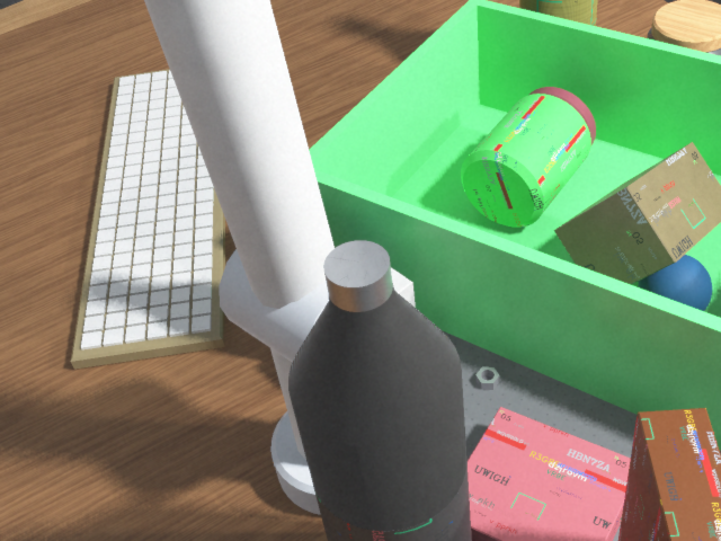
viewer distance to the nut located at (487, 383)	29.7 in
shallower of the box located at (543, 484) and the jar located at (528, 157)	the box
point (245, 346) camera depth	32.4 in
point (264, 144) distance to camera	18.8 in
